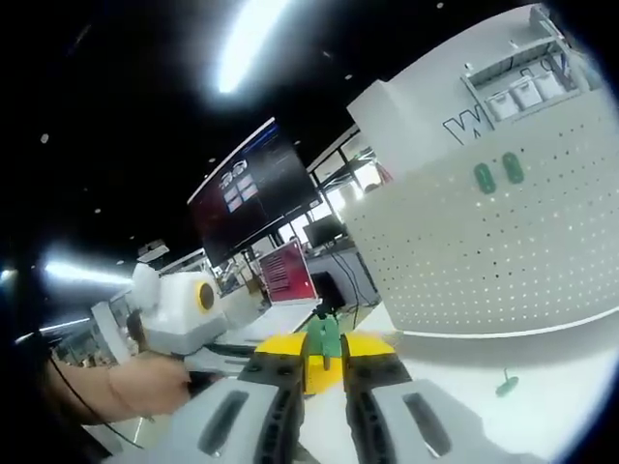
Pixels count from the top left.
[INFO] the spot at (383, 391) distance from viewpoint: 55 millimetres
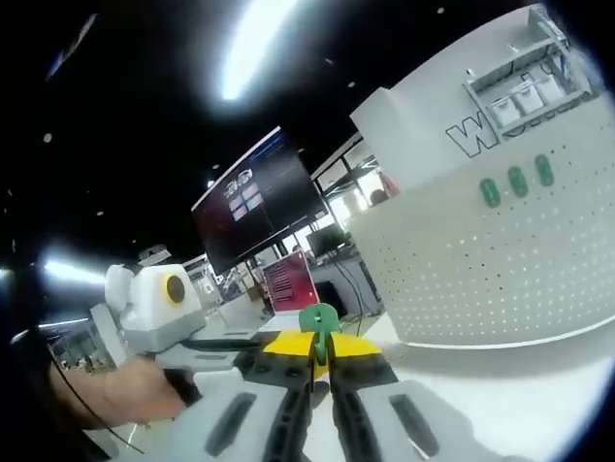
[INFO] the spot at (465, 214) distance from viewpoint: 252 millimetres
